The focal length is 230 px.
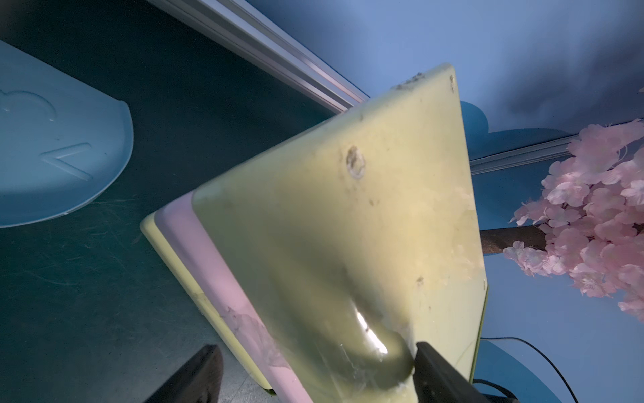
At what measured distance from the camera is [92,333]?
18.4cm

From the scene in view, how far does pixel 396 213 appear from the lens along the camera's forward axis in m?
0.096

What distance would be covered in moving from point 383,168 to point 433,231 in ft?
0.187

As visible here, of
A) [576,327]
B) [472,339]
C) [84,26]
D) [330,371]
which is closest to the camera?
[330,371]

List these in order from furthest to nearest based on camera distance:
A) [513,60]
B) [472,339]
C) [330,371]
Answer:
1. [513,60]
2. [472,339]
3. [330,371]

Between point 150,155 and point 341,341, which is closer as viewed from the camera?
point 341,341

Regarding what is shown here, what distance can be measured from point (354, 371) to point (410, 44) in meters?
0.368

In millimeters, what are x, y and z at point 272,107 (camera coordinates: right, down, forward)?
(-68, -134, 322)

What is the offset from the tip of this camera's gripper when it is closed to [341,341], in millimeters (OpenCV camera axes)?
(9, 0, -4)

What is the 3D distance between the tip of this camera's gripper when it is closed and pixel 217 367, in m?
0.041

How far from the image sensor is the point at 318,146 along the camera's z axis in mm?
74

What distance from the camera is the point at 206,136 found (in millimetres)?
259

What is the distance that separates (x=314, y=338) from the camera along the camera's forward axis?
9.2 centimetres

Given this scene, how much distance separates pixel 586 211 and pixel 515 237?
0.135 meters

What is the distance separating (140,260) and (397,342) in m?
0.230

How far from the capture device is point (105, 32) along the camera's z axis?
20.5 cm

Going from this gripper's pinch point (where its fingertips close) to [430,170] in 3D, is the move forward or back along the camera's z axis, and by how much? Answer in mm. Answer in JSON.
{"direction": "forward", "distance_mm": 21}

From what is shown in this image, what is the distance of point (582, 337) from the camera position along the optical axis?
53.8cm

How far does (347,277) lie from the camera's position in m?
0.086

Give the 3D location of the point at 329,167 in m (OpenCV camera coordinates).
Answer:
(0.003, -0.013, 0.075)

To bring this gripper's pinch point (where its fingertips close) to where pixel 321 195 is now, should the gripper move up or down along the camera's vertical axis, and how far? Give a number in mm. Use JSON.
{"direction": "up", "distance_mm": 54}

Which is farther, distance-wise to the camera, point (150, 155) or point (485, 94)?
point (485, 94)

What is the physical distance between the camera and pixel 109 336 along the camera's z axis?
191mm

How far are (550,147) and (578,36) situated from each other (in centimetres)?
31.7

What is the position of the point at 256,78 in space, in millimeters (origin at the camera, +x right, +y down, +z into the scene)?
(-87, -166, 308)

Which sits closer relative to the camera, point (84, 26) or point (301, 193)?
point (301, 193)

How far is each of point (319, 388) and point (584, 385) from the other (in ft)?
2.755
